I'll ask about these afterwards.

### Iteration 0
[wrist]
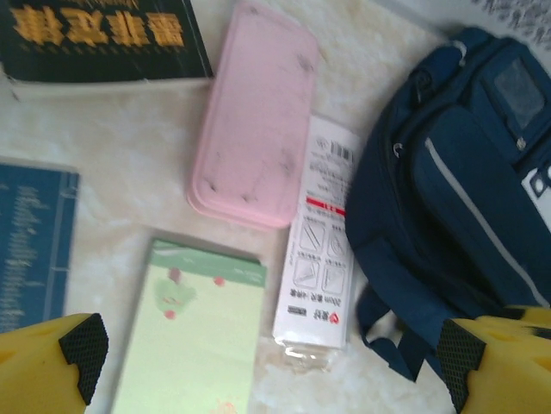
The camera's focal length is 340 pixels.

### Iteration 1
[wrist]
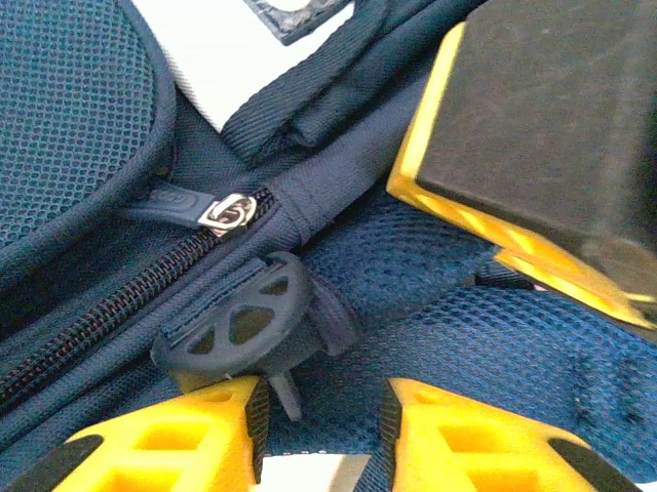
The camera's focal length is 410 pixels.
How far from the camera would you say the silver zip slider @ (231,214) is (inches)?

4 in

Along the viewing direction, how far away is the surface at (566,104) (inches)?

2 in

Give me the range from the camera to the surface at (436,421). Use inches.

3 in

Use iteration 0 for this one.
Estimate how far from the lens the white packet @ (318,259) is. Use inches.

12 in

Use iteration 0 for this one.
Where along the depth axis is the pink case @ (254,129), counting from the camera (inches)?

11 in

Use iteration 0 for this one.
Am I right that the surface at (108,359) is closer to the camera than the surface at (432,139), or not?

yes

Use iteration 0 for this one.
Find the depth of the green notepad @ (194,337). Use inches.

10 in

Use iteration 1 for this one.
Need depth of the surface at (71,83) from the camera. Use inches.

4 in

